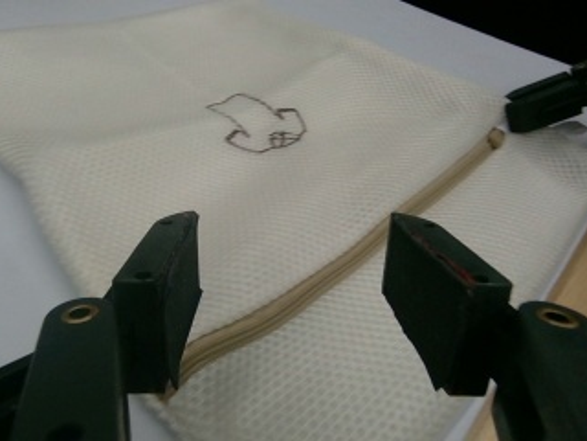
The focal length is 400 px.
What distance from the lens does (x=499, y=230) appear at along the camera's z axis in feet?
0.791

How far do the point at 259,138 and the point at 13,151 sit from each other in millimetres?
146

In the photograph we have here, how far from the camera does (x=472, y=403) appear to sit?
16.6cm

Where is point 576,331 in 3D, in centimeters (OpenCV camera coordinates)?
(4.4, 1.7, 6.7)

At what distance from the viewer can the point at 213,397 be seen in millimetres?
136

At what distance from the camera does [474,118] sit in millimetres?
294

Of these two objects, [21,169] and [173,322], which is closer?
[173,322]

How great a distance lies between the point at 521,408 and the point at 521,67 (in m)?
0.466

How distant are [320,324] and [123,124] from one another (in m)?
0.178

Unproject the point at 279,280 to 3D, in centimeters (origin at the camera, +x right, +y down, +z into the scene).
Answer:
(-0.7, 2.7, 18.1)

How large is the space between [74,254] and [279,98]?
0.183 meters

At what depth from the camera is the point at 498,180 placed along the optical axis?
0.270 m

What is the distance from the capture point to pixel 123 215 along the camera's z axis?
19.8 cm

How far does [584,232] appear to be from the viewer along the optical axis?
0.859 feet

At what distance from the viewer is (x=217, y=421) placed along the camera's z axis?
128 millimetres

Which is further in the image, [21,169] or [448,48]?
[448,48]

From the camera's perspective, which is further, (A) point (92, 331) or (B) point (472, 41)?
(B) point (472, 41)
